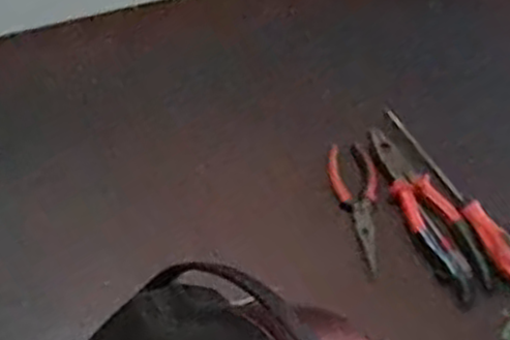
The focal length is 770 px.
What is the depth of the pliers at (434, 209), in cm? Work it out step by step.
Edges: (370, 130), (475, 291)
True size across the view ≈ 20.2 cm
Size in pixels = √((475 − 370)² + (291 − 130)²) = 192 px
Depth = focal length × true size ÷ size in pixels = 770 × 20.2 ÷ 192 = 81.0 cm
